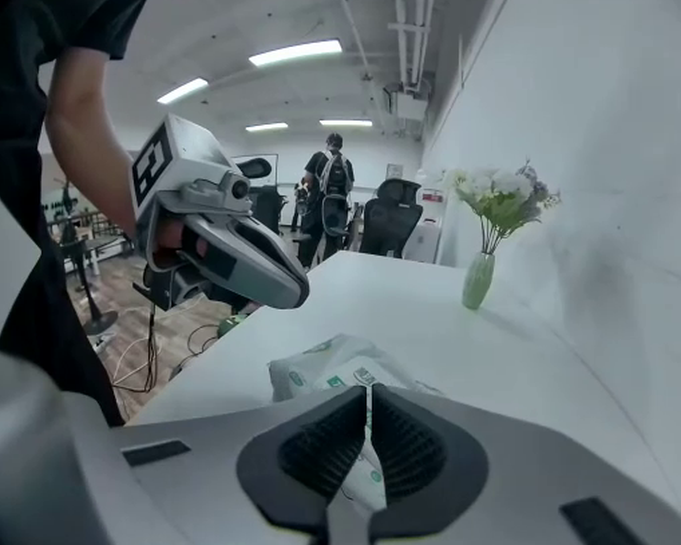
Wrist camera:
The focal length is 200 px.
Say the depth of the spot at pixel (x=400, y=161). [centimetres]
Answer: 424.3cm
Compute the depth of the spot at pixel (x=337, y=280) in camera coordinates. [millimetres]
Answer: 521mm
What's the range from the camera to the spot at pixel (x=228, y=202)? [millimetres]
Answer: 173mm
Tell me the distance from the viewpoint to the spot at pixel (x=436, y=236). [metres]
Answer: 1.770m
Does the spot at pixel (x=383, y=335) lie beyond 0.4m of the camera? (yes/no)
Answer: no
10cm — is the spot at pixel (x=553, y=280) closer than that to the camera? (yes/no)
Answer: no
